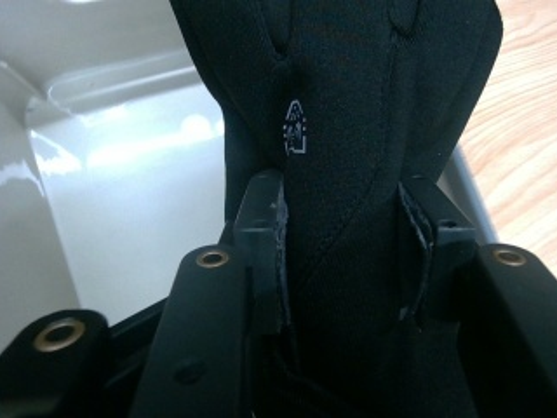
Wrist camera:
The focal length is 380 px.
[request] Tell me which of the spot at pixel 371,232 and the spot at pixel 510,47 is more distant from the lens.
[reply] spot at pixel 510,47
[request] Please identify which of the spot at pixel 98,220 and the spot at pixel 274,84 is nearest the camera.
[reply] spot at pixel 274,84
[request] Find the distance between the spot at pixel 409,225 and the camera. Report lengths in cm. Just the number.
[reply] 8.6
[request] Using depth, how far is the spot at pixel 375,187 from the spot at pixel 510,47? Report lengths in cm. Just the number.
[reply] 27.1
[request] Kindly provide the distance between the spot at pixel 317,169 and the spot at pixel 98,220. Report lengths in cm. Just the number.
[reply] 16.8
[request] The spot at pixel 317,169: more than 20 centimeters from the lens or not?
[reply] No
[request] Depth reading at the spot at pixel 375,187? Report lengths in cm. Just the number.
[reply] 8.9
